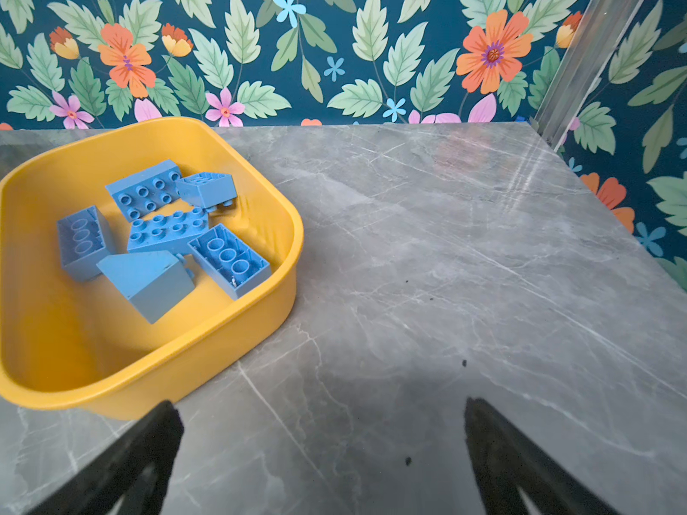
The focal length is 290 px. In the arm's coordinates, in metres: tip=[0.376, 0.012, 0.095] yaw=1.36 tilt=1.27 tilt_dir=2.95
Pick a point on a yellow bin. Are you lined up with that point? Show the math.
Yellow bin: pixel (138, 379)
Spot straight below the gripper: (322, 471)
Error right in the image: about -0.081 m
Error up in the image: about 0.024 m
Image right, in the arm's axes = (cos(yaw), sin(yaw)) = (cos(1.36), sin(1.36)) = (0.209, 0.978)
Image up, in the arm's axes = (-sin(yaw), cos(yaw)) = (-0.978, 0.209)
Move = error right * image right + error up * image up = -0.081 * (0.209, 0.978) + 0.024 * (-0.978, 0.209) = (-0.040, -0.074) m
Target = tip + move = (0.376, 0.012) + (-0.040, -0.074) = (0.336, -0.062) m
Distance to move = sqrt((-0.040)^2 + (-0.074)^2) = 0.084 m
Lined up (within 0.02 m)? 0.084 >= 0.02, so no
